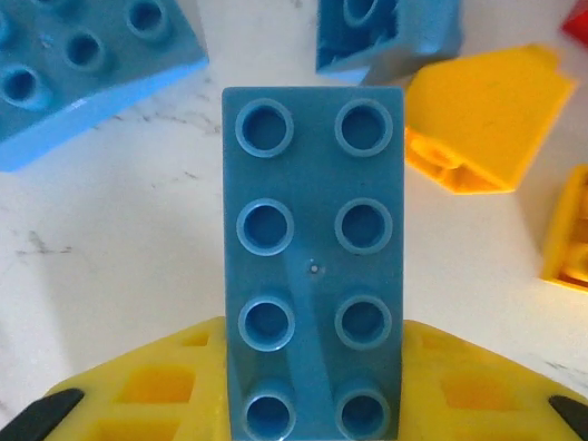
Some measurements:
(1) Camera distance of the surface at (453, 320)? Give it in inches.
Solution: 5.0 in
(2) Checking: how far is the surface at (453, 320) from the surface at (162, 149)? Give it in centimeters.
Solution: 9.7 cm
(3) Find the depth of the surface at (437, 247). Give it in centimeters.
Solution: 12.5 cm
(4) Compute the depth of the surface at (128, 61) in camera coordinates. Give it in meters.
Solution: 0.101 m
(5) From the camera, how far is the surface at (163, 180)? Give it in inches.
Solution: 4.8 in
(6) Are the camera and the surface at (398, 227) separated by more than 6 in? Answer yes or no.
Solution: no
